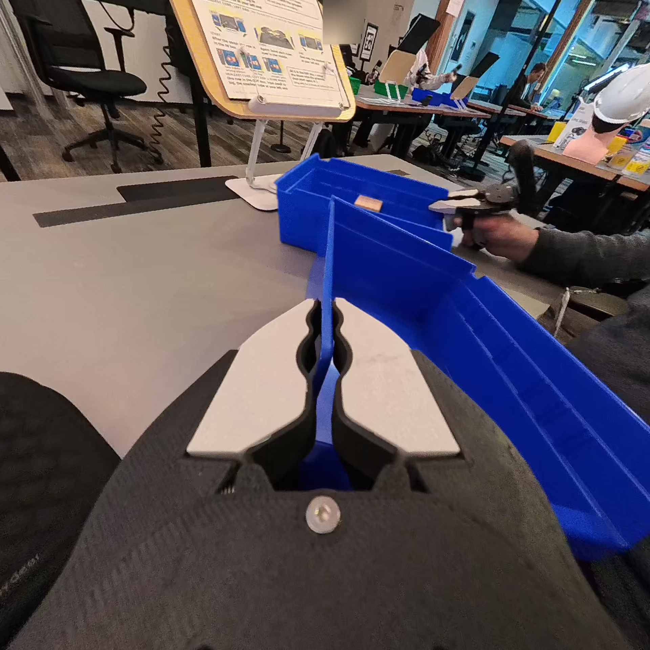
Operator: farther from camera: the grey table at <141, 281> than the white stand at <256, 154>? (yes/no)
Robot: no
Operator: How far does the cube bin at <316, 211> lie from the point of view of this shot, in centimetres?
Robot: 41.8 centimetres
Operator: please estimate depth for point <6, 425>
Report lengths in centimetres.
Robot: 19.2 centimetres
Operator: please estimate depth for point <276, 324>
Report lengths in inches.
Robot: 4.2 inches
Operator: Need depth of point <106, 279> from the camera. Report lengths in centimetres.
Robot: 36.0 centimetres
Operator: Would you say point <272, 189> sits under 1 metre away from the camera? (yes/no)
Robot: yes
